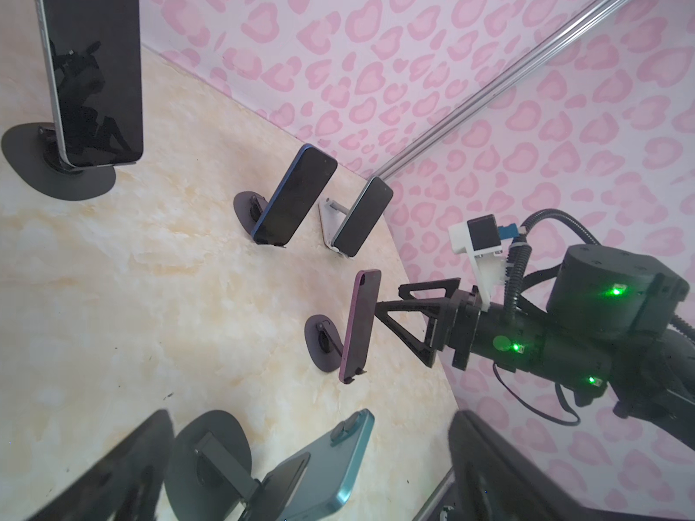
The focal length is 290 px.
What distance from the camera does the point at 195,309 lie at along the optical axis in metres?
0.303

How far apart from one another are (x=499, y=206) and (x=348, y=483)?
2.572ft

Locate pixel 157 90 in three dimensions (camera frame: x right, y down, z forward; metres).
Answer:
(-0.277, -0.231, 0.390)

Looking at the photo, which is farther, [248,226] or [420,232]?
[420,232]

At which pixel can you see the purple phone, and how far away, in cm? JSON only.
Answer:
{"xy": [360, 324], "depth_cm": 40.1}

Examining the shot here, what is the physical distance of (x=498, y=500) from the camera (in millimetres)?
81

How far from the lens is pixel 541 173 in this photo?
76.3 cm

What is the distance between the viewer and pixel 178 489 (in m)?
0.228

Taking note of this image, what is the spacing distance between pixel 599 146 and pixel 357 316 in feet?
2.262

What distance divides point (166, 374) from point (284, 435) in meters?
0.149

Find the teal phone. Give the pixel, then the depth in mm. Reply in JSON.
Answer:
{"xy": [324, 465], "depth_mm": 202}

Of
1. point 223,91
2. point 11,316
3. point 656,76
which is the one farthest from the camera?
point 656,76

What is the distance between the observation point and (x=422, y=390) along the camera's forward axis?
640mm

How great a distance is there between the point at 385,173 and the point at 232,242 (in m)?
0.673

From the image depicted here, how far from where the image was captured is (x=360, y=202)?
543 millimetres

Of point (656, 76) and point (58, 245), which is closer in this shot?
point (58, 245)

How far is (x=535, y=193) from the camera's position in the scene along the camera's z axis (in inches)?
30.21

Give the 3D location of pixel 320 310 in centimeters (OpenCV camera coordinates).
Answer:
(-4.8, 7.6, 47.7)

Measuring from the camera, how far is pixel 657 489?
0.630 meters
